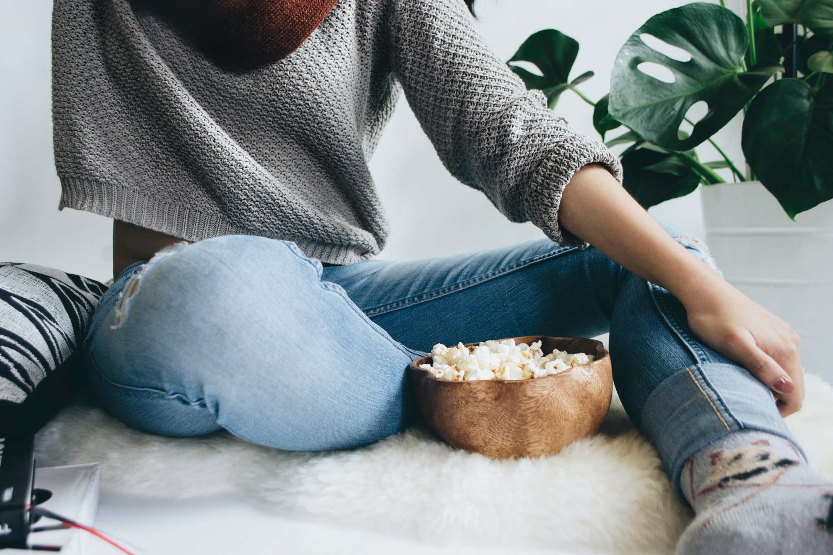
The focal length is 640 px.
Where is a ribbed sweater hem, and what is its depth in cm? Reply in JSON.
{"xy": [178, 216], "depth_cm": 80.2}
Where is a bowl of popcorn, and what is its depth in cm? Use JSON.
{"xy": [515, 393], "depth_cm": 54.2}
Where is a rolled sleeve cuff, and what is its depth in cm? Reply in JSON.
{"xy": [560, 178], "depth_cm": 68.4}
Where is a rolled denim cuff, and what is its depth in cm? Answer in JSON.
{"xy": [706, 412], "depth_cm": 52.8}
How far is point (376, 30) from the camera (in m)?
0.848
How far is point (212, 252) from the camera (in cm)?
53.3
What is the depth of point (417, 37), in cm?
79.2
